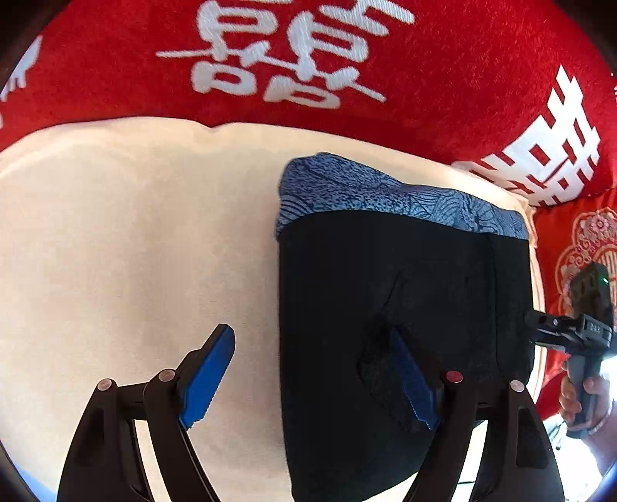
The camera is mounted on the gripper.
Is it more than 10 cm from the camera to the spot at pixel 183,343? Write 1 for yes and 0 for no. 1
Report the depth value at the spot at pixel 184,91. Answer in a sentence. The spot at pixel 184,91 is at a depth of 15.6 cm.
Depth estimate for the spot at pixel 215,111, please. Answer in a sentence. In this image, the depth of the spot at pixel 215,111 is roughly 18.4 cm.
Give the depth of the spot at pixel 403,296 relative to the camera. Answer in a sentence. The distance from the camera to the spot at pixel 403,296 comes out to 12.9 cm.
